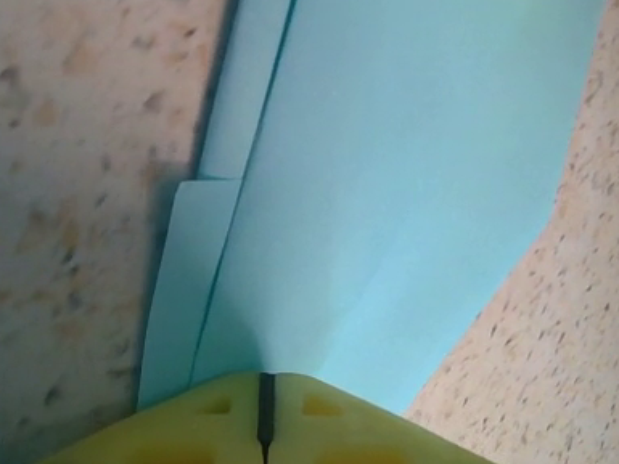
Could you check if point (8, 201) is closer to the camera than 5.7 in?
yes
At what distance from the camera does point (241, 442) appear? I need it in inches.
Its depth is about 2.8 in.
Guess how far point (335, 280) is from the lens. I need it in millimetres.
Roughly 101 mm from the viewpoint.
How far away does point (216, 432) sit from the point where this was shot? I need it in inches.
It's about 2.9 in away.
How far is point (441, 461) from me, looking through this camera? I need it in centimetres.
Somewhere near 6.9 cm.
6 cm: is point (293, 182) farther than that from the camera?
yes
